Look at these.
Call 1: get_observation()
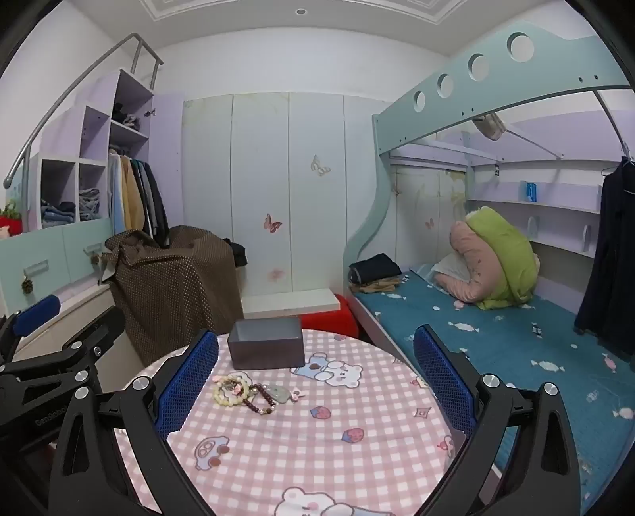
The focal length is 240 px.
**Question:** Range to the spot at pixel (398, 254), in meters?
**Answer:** 1.86

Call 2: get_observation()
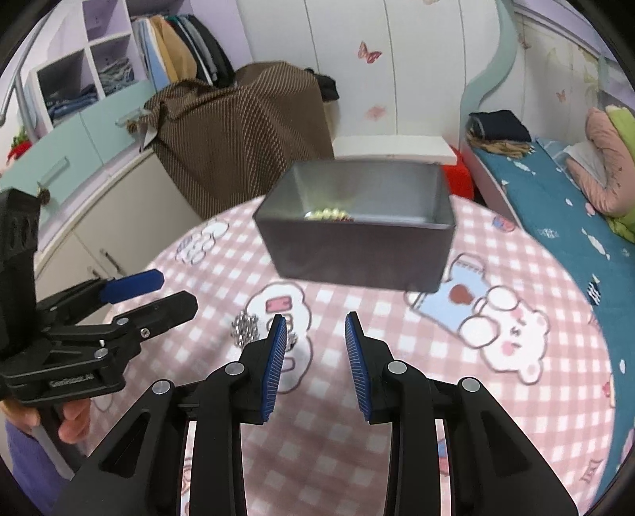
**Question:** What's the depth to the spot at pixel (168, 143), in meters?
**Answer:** 0.70

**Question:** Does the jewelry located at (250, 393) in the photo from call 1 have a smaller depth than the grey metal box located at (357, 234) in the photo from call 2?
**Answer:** no

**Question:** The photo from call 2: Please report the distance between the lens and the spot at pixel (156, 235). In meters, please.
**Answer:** 0.78

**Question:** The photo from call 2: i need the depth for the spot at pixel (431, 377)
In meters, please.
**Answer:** 0.14

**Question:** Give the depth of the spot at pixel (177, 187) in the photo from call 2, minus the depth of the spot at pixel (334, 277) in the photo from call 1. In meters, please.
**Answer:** -0.98

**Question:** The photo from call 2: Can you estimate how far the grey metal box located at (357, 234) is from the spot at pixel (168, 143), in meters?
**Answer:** 0.89

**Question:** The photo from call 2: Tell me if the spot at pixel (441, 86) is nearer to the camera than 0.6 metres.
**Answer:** no

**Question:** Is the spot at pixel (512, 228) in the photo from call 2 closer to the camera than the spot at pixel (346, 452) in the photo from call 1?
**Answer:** yes

